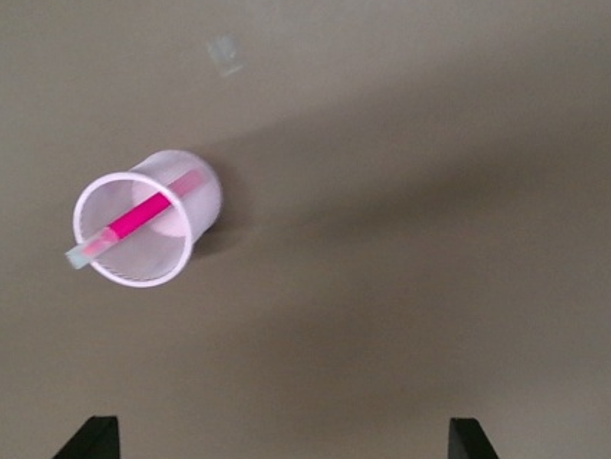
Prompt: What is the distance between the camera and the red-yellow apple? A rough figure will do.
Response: not in this picture

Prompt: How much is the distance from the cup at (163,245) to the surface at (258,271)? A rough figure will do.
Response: 90 millimeters

